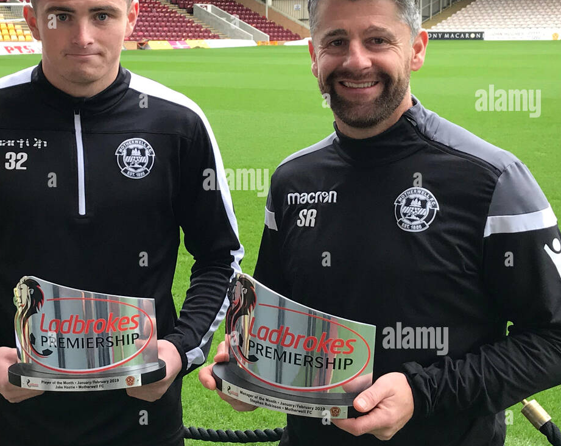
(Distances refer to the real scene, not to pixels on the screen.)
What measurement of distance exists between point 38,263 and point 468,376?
0.97m

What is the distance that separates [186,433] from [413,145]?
4.02 feet

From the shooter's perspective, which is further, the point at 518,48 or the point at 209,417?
the point at 518,48

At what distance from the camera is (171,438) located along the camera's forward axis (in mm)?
2045

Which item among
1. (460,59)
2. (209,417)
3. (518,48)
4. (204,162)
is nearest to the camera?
(204,162)

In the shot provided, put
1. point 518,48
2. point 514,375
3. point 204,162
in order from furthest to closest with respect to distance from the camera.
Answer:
point 518,48, point 204,162, point 514,375

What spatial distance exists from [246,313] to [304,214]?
0.98 ft

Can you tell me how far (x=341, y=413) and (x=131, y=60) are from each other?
2009 cm

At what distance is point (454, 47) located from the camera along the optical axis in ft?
91.5

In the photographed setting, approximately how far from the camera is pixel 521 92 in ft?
43.8

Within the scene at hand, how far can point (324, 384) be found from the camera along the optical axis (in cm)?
150

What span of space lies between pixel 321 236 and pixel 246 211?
4719 millimetres

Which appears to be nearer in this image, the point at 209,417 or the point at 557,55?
the point at 209,417

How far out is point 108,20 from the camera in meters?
1.82

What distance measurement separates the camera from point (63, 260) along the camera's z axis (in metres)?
1.85

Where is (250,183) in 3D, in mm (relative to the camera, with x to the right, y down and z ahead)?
(-283, -369, 7534)

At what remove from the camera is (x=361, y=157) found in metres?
1.70

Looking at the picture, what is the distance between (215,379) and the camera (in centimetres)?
159

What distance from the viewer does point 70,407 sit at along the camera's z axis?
1.95 metres

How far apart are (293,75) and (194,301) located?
15.6m

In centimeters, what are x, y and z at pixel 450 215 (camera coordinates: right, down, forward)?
(33, -1, 163)

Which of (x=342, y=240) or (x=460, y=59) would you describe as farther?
(x=460, y=59)

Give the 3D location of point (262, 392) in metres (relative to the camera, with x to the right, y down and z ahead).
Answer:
(-0.03, 0.31, 1.51)
